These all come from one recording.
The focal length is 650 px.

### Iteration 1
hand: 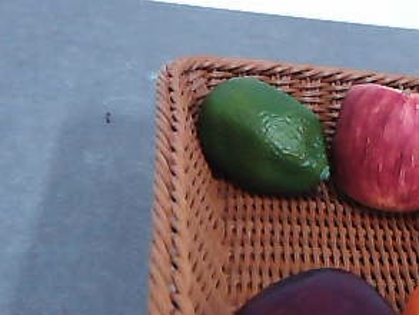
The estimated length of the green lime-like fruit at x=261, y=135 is 8.1 cm.

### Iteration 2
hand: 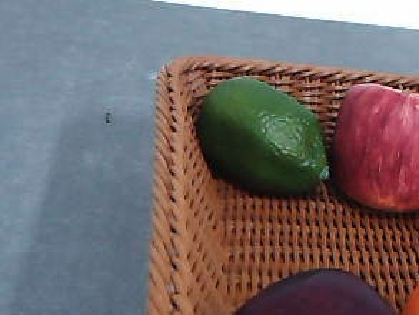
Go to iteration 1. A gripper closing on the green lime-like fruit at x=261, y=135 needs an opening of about 5.7 cm.
